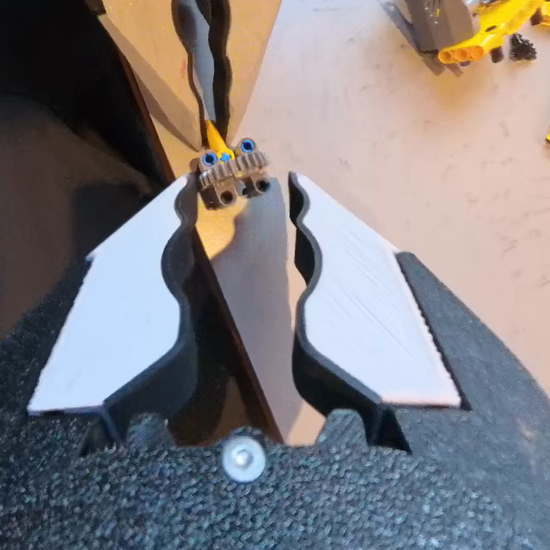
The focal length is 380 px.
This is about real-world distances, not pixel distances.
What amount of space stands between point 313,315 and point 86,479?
0.047m

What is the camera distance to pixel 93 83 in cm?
26.6

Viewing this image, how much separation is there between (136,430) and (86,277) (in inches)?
1.58

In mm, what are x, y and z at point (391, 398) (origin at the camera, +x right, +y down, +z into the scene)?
(19, 20, 69)

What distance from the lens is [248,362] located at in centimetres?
17.7

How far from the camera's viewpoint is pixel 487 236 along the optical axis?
0.203m

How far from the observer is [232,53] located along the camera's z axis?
12.4cm

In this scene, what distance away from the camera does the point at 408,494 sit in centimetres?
5.5

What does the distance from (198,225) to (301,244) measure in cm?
6.9

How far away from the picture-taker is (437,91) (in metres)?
0.191

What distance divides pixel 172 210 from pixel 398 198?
0.123 meters

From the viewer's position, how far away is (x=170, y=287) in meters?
0.088

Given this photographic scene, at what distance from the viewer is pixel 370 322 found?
81mm

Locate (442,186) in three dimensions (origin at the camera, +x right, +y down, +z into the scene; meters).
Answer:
(0.085, -0.046, 0.195)

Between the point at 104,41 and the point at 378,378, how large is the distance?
31.5 cm

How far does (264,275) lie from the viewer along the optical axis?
17.2cm

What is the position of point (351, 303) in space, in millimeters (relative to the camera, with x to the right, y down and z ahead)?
(16, 5, 85)
